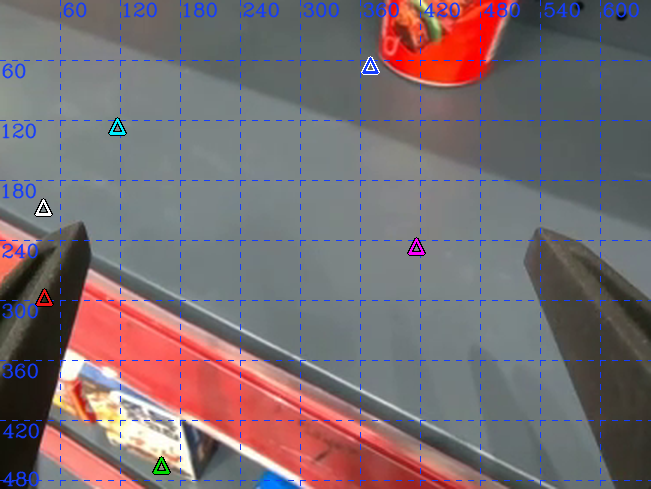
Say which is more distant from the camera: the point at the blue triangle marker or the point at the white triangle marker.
point at the blue triangle marker
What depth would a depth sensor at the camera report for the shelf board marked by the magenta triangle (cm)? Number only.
27.1
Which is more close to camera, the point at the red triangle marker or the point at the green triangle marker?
point at the red triangle marker
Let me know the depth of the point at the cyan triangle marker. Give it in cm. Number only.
29.7
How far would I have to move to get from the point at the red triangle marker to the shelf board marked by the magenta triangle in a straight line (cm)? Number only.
20.0
